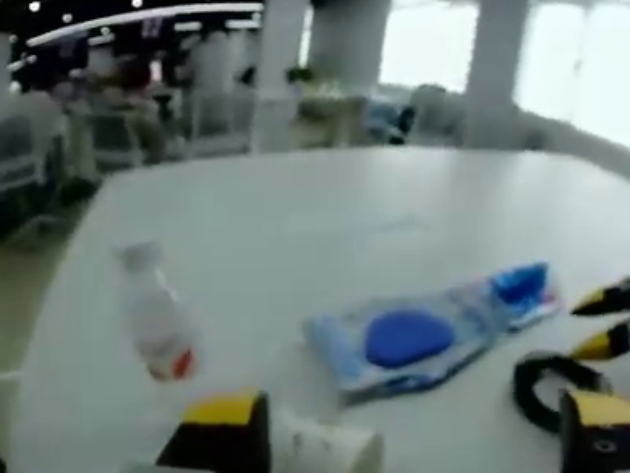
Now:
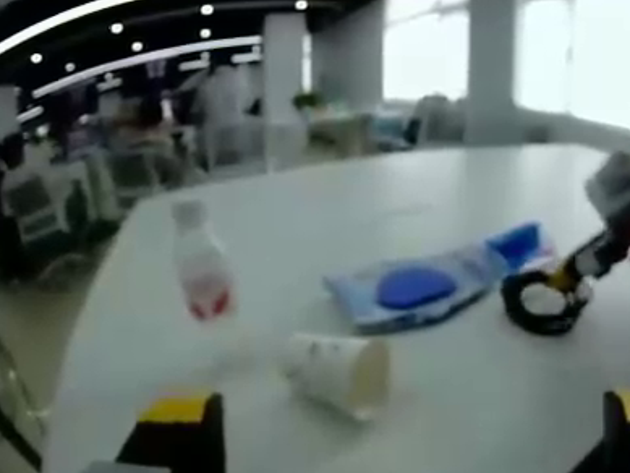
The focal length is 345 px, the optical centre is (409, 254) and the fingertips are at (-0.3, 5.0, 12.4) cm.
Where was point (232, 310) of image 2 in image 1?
[196, 368]
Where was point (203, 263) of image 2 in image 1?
[157, 320]
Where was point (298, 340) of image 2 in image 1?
[282, 426]
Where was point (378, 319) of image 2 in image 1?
[367, 383]
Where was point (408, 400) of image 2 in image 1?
out of view
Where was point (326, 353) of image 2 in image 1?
[311, 453]
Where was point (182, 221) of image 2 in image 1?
[131, 266]
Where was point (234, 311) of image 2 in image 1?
[199, 371]
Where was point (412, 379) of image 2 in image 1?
[404, 463]
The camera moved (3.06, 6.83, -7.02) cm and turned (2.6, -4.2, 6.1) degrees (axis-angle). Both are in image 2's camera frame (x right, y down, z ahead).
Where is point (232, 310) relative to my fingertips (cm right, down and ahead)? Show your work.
In image 1: (196, 368)
Lens distortion: too large to triangulate
Estimated depth ≈ 30.4 cm
Right of the camera ≈ -17.4 cm
Down from the camera ≈ 5.5 cm
Offset = (right, down, depth) − fingertips = (-17.4, 5.5, 30.4) − (-0.3, 5.0, 12.4) = (-17.1, 0.5, 18.0) cm
If I closed now, would that point be between the fingertips? no
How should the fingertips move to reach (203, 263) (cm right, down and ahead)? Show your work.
In image 1: (157, 320)
Lens distortion: too large to triangulate
Estimated depth ≈ 27.1 cm
Right of the camera ≈ -18.6 cm
Down from the camera ≈ 0.8 cm
Offset = (right, down, depth) − fingertips = (-18.6, 0.8, 27.1) − (-0.3, 5.0, 12.4) = (-18.3, -4.2, 14.7) cm
If I closed now, would that point be between the fingertips? no
